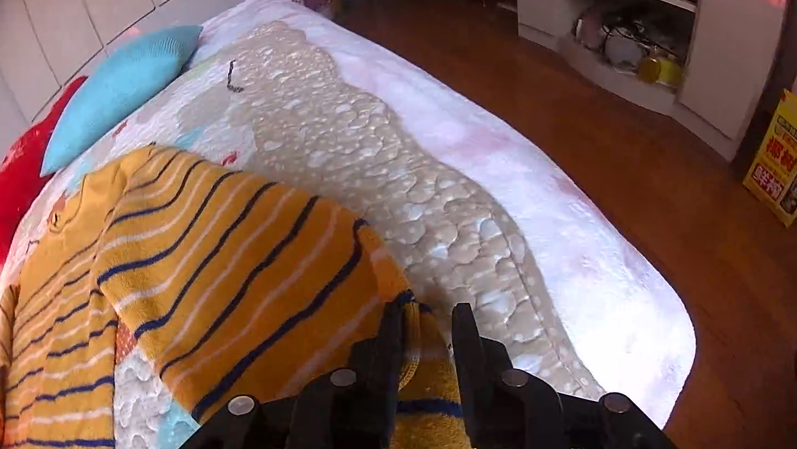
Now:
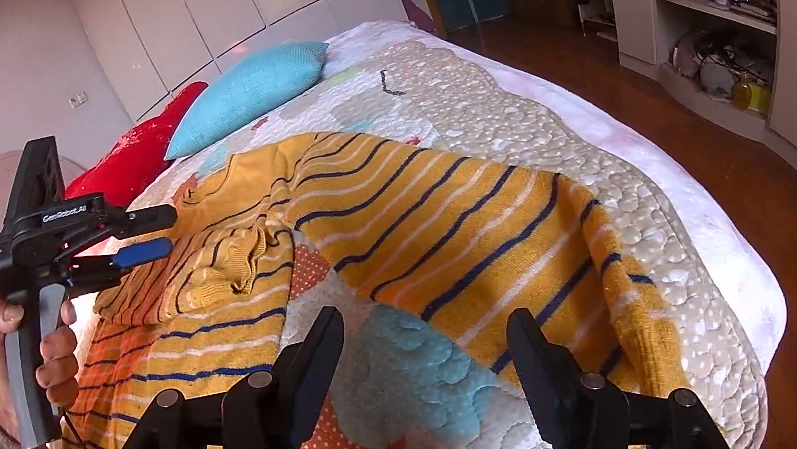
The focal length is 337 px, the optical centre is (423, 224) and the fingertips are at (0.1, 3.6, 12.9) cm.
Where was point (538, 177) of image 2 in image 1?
[342, 216]
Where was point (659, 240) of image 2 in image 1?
[502, 310]
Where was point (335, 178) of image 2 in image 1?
[144, 217]
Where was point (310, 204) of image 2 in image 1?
[110, 258]
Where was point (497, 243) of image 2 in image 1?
[284, 315]
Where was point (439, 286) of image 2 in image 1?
[217, 373]
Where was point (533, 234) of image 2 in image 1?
[330, 301]
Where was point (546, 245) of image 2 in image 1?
[342, 319]
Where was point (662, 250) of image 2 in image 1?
[505, 325]
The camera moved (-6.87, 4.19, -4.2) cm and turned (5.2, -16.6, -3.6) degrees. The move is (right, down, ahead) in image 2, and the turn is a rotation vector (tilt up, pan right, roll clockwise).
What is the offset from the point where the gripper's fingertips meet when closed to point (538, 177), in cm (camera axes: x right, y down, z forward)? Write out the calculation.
Match in image 1: (342, 216)
Lens distortion: too large to triangulate
Depth ≈ 21.3 cm
Right of the camera ≈ 7.6 cm
Down from the camera ≈ -3.1 cm
From the fingertips = (right, down, depth) − fingertips = (7.6, -3.1, 21.3) − (0.1, 3.6, 12.9) = (7.5, -6.7, 8.4) cm
Would the fingertips close on that exact spot? no
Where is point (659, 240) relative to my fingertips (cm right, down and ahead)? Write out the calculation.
Match in image 1: (502, 310)
Lens distortion: large, but it has little effect on this depth
With the camera's turn undone = (502, 310) rotated by (-5.2, 16.6, 3.6) degrees = (613, 365)
Parallax in y = 365 − 240 = 125 px
Pixels from centre = 365 − 224 = 141 px
Depth = (focal length × move down − pixels from centre × move ahead) ÷ parallax = (337 × 4.19 − 141 × (-4.2)) ÷ 125 = (1412.03 − (-592.2)) ÷ 125 = 2004.23 ÷ 125 = 16.0 cm
Right of the camera ≈ 13.7 cm
Down from the camera ≈ 1.0 cm
From the fingertips = (right, down, depth) − fingertips = (13.7, 1.0, 16.0) − (0.1, 3.6, 12.9) = (13.6, -2.6, 3.1) cm
Would the fingertips close on that exact spot? no
